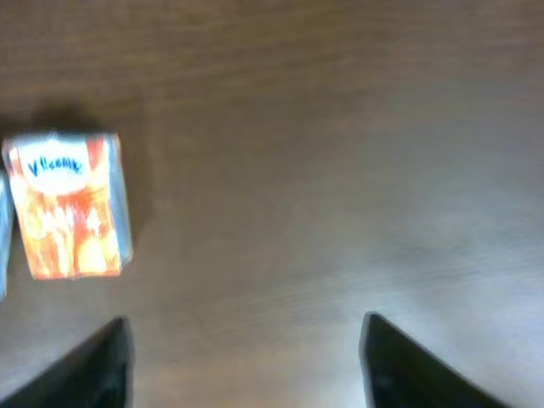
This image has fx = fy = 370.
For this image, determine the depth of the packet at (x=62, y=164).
Maybe 18.2 centimeters.
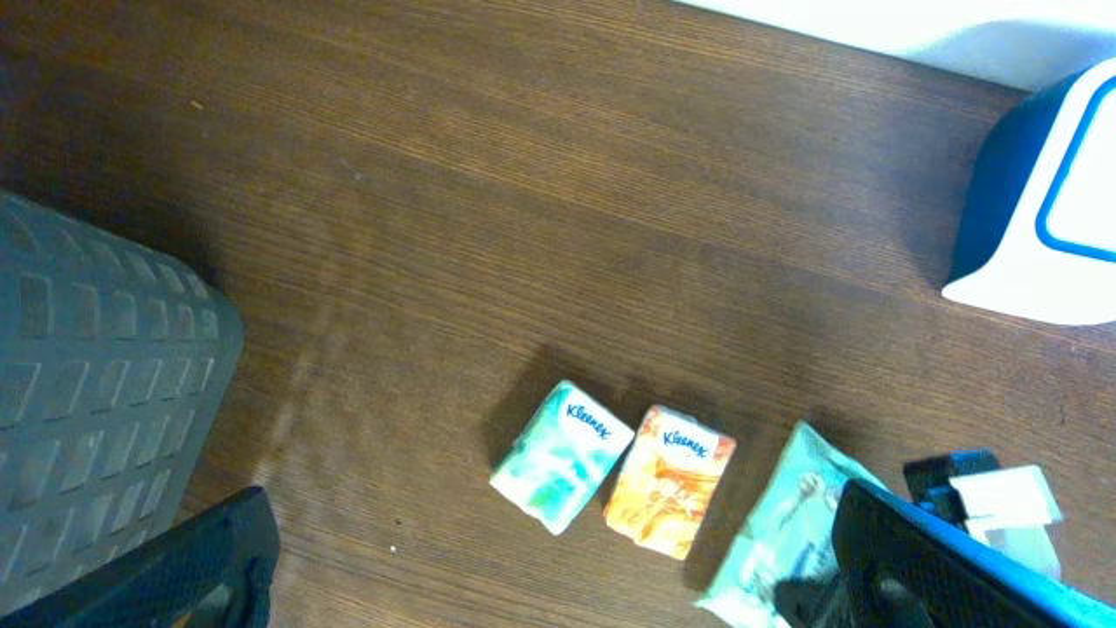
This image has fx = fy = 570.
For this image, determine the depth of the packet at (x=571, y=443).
Maybe 32.9 centimeters.
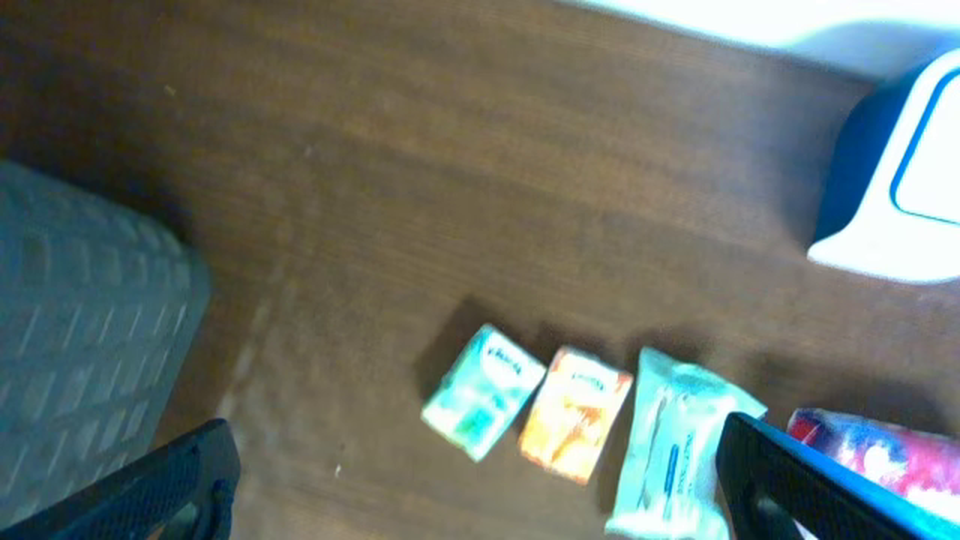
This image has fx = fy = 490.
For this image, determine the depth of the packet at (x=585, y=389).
Maybe 33.0 centimeters.
